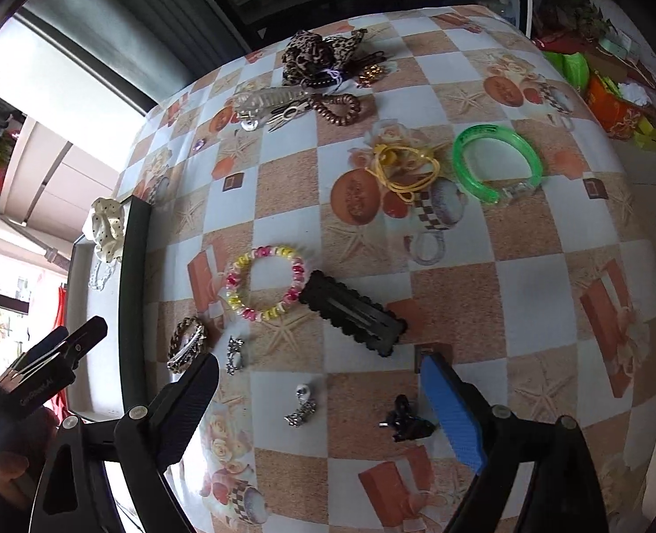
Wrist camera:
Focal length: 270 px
The 3D distance between pixel column 524, row 161 and pixel column 113, row 116 comes to eighty centimetres.
distance from pixel column 272, row 434 to pixel column 169, row 136 is roughly forty-six centimetres
Of the two, pixel column 113, row 116 and pixel column 272, row 434, the one nearest the camera is pixel column 272, row 434.
In camera coordinates, pixel column 266, row 460 has a depth of seventeen centimetres.
Between pixel column 524, row 161 and pixel column 358, row 109, the one that comes first in depth is pixel column 524, row 161.
Pixel column 361, row 301 appears at a camera distance of eighteen centimetres.
Measured from the camera, pixel column 169, row 136 is thirty-seven centimetres away.
